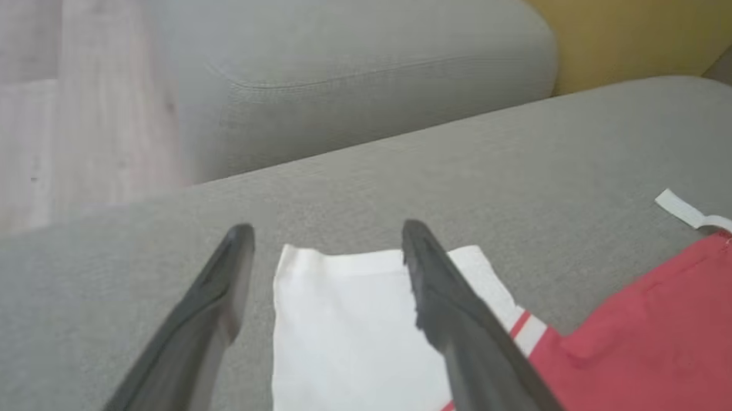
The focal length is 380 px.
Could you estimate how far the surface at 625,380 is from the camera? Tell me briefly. Looks like 20.6 cm.
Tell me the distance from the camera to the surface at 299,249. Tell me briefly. 23.4 cm from the camera.
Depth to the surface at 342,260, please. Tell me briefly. Somewhere near 23.2 cm.
